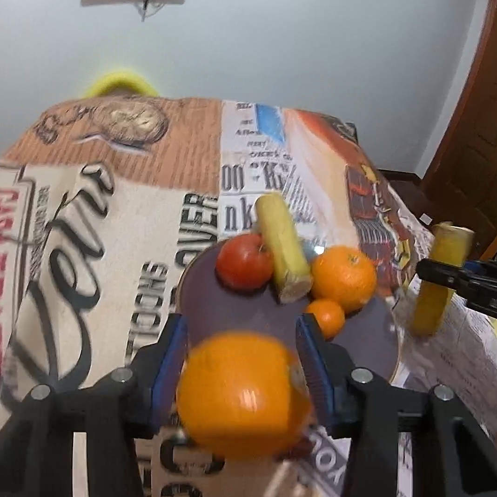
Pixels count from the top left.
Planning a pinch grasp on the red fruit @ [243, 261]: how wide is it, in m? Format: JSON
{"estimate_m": 0.045}
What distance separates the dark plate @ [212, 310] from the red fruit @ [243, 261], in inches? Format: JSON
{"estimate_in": 1.8}
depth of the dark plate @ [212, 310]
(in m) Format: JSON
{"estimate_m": 0.216}
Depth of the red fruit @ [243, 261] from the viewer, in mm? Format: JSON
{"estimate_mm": 223}
